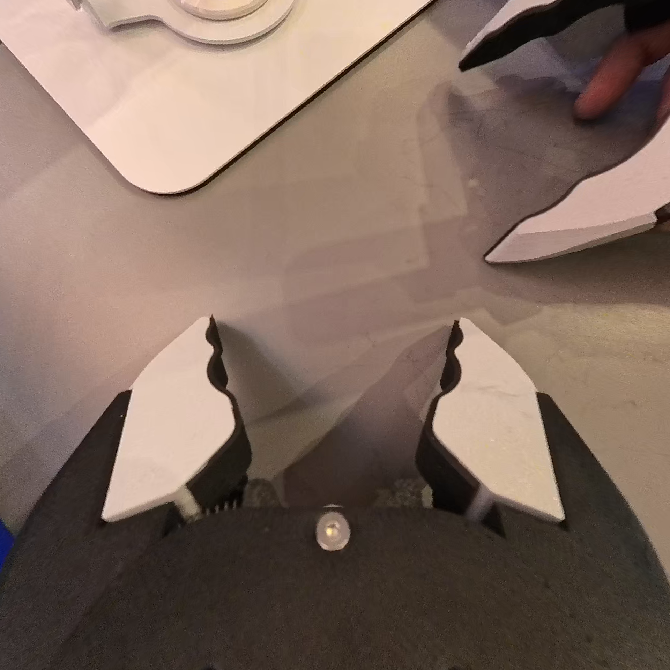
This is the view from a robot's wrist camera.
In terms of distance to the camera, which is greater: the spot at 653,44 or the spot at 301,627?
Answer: the spot at 653,44
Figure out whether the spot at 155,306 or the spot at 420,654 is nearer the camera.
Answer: the spot at 420,654
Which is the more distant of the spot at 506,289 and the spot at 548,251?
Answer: the spot at 506,289
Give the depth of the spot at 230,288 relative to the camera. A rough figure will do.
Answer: 14 centimetres
